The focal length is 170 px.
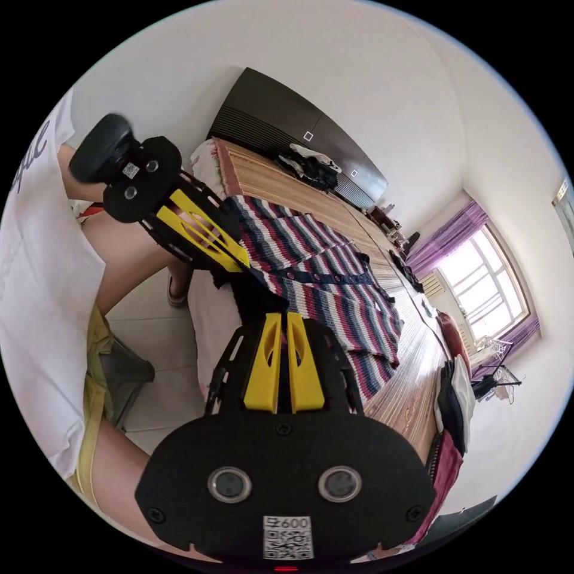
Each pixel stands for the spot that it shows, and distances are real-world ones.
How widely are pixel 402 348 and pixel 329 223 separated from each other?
692 millimetres

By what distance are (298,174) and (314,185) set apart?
0.170m

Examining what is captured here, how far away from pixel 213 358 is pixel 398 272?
145.6 cm

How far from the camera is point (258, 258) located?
37.1 centimetres

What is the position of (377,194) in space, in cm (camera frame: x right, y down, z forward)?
(148.2, -158.3, 215.6)

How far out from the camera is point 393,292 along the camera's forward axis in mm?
849

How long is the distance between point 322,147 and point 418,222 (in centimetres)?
373.2

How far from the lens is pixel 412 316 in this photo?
0.847 metres

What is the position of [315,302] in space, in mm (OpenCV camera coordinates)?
(75, 19, 389)

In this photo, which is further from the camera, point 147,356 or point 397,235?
point 397,235

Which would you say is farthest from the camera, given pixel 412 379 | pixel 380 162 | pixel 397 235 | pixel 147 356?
pixel 397 235

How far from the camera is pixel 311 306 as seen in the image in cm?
37.6

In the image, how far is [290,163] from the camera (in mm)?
1139

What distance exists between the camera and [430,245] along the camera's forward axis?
11.269 feet

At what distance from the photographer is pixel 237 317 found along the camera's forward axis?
303 mm

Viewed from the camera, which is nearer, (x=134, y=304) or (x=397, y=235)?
(x=134, y=304)

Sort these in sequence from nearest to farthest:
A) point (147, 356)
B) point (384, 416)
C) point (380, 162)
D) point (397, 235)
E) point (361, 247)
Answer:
1. point (384, 416)
2. point (147, 356)
3. point (361, 247)
4. point (380, 162)
5. point (397, 235)

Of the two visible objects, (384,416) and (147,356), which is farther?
(147,356)

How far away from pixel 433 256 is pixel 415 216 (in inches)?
50.99

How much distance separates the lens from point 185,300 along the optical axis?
35.15 inches

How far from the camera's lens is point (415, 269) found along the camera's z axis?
3743 mm

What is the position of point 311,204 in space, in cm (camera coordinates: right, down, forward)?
(15.9, -51.8, 88.0)

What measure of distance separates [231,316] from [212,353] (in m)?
0.091
